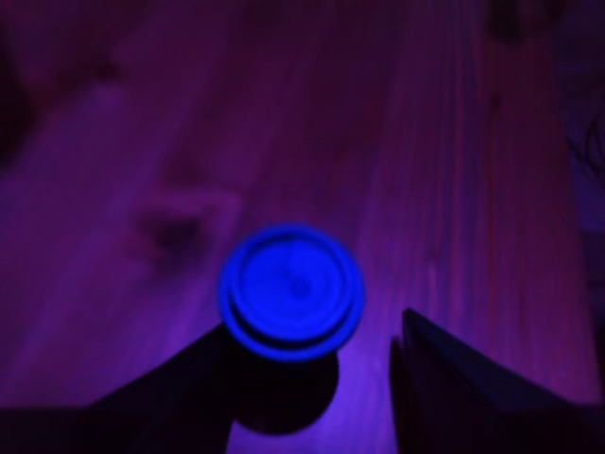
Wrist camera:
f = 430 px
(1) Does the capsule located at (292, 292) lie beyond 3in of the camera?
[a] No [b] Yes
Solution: [b] Yes
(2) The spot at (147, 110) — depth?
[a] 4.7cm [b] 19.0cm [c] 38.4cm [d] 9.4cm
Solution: [b] 19.0cm
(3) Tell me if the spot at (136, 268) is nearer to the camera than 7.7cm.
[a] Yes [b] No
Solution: [b] No
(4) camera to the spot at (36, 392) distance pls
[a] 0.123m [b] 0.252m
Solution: [a] 0.123m
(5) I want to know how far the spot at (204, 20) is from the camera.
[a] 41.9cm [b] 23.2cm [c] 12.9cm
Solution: [b] 23.2cm
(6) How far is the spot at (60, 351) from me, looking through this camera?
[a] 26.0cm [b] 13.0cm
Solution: [b] 13.0cm
